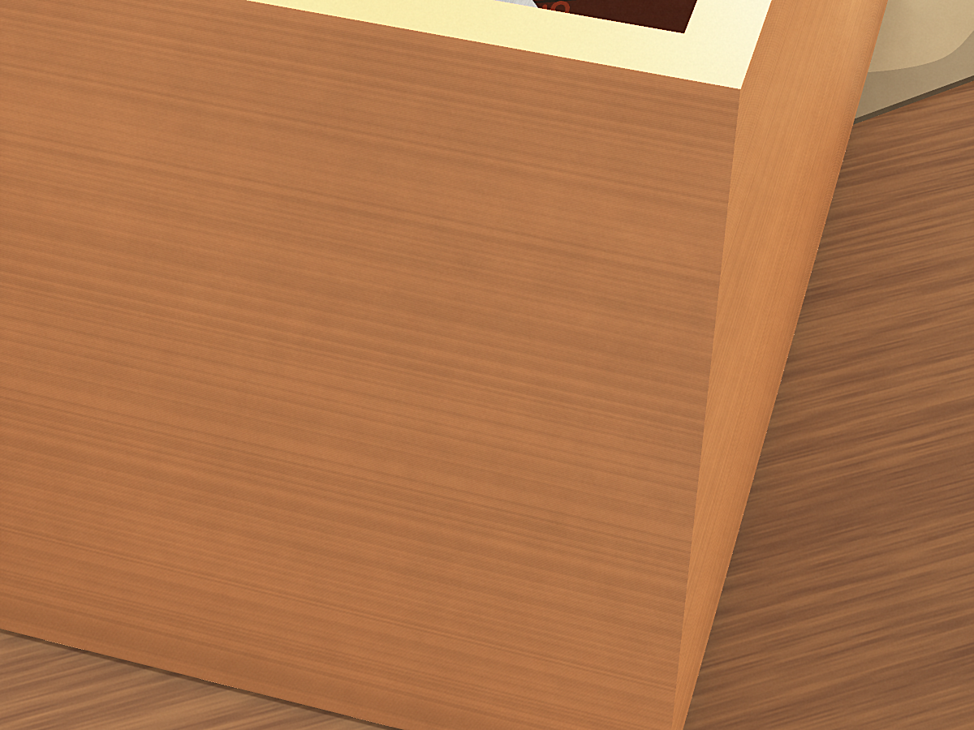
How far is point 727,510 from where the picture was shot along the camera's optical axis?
0.534 m

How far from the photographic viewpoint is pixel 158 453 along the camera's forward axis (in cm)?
48.9

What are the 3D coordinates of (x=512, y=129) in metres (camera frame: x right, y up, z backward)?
(0.005, 0.044, -0.391)

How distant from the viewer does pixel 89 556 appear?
52.6cm

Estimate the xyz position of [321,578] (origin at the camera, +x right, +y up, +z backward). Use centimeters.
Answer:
(-3.9, -5.1, -50.4)

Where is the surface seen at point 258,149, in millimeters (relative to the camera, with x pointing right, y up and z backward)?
(-45, 42, -413)

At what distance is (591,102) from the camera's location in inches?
15.00

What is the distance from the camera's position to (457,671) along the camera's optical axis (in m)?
0.514

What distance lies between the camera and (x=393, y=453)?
0.465 meters

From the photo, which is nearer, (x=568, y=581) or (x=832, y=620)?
(x=568, y=581)

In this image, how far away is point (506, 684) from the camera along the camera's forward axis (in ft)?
1.681

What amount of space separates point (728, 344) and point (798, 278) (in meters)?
0.170

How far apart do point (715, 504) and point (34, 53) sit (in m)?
0.189

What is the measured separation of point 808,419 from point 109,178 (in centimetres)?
26.1

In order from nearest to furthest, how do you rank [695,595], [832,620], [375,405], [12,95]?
[12,95] < [375,405] < [695,595] < [832,620]

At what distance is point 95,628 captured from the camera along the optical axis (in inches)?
21.57

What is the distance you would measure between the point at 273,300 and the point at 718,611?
7.27 inches

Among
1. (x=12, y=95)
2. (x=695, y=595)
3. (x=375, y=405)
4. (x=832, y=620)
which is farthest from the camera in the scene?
(x=832, y=620)

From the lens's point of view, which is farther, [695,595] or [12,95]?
[695,595]

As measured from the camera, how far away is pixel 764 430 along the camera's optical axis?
0.605m

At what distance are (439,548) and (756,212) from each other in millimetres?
108

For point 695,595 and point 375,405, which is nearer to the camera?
point 375,405

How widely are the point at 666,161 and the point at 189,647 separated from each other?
220 millimetres
